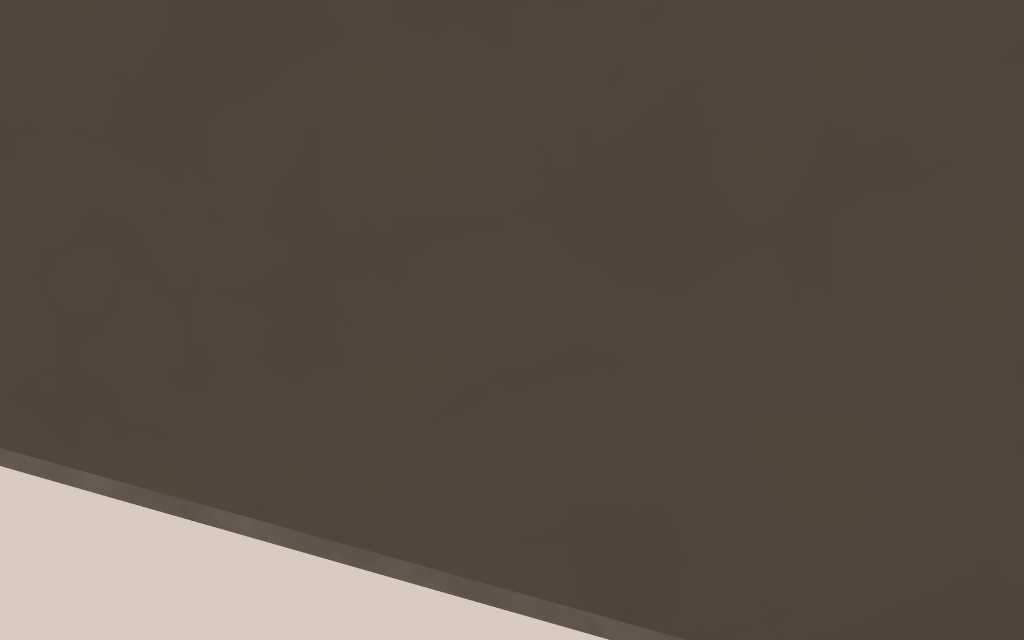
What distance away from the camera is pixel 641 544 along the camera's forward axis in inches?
45.41

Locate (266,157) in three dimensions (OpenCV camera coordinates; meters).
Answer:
(-0.463, -0.307, 1.135)

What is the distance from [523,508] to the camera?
46.85 inches

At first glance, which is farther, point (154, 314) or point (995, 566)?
point (154, 314)

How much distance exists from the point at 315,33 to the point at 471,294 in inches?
21.07

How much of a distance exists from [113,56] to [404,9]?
1.963 feet

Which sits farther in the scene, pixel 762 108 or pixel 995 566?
pixel 995 566

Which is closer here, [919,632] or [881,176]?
[881,176]

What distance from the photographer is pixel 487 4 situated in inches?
38.98

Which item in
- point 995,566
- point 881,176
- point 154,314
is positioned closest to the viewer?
point 881,176

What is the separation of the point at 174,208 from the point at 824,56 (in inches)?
47.06

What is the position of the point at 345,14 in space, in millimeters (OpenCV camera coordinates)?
(-289, -529, 1043)

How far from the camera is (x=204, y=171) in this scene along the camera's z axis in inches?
46.06

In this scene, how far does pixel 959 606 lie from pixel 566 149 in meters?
1.048

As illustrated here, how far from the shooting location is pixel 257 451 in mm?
1296

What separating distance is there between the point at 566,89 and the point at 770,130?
330 millimetres

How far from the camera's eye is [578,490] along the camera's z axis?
3.791 ft

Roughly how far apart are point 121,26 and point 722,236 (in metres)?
1.172

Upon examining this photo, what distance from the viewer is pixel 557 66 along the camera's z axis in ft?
3.245

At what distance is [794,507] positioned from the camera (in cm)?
107.3

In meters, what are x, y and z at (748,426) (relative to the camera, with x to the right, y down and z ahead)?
(0.416, 0.187, 1.058)

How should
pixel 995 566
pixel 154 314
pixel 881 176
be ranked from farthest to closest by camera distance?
pixel 154 314
pixel 995 566
pixel 881 176

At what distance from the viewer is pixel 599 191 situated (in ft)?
3.347
